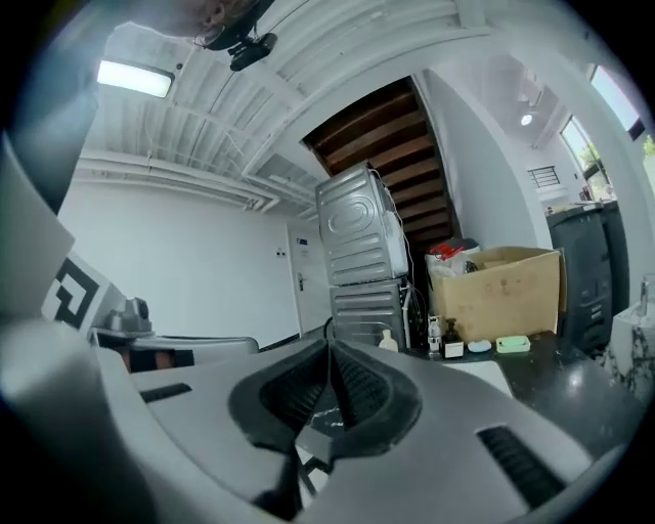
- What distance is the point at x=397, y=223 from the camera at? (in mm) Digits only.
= 1024
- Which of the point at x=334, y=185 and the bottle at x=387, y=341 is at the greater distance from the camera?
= point at x=334, y=185
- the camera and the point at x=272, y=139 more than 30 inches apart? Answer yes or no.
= yes
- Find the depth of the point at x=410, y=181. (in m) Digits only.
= 1.645
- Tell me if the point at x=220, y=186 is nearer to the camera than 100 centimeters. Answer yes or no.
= no
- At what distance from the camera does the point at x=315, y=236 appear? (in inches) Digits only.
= 134.3
